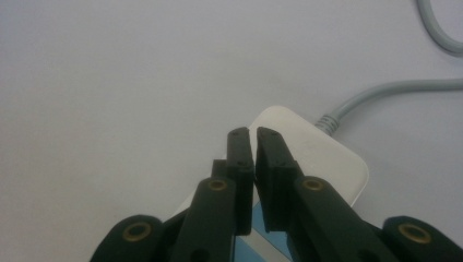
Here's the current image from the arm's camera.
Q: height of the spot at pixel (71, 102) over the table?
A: Measured up from the table, the spot at pixel (71, 102) is at 0.000 metres.
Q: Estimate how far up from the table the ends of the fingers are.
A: The fingertips are 0.056 metres off the table.
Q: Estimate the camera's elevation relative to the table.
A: The lens's height over the table is 0.164 metres.
